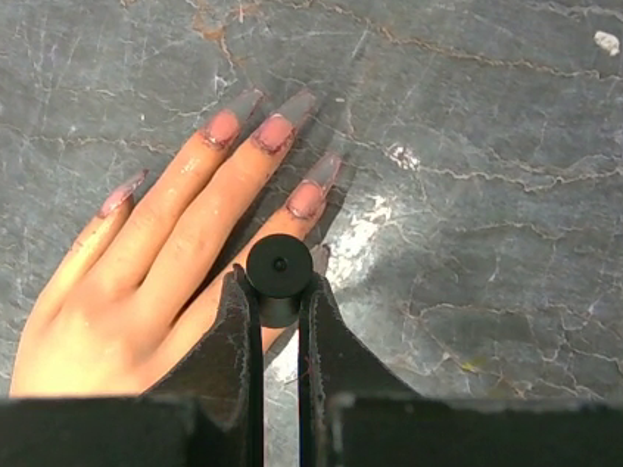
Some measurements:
[request] What distance is there between the spot at pixel (x=286, y=176) and the spot at pixel (x=388, y=464) in centimeters? Just the number.
[reply] 17.4
[request] What's the as-the-crow-flies distance from the spot at pixel (x=461, y=95) to the spot at pixel (x=451, y=204) in centimeters? Just the number.
[reply] 3.4
[request] Depth to the spot at pixel (x=495, y=211), please. (in centimeters) Just the number.
[reply] 17.4
[request] distance from camera to the spot at pixel (x=398, y=242) in centimeters? Just the number.
[reply] 18.7
[request] Along the viewing direction, how far away is the spot at pixel (x=461, y=95) in centimeters? Just the number.
[reply] 17.8
[request] what is distance between the spot at pixel (x=398, y=242) and the spot at pixel (x=178, y=349)
(in centimeters) Just the number.
[reply] 8.2
[request] Given the spot at pixel (x=388, y=464) and the spot at pixel (x=286, y=176), return the one farther from the camera.
[reply] spot at pixel (x=286, y=176)
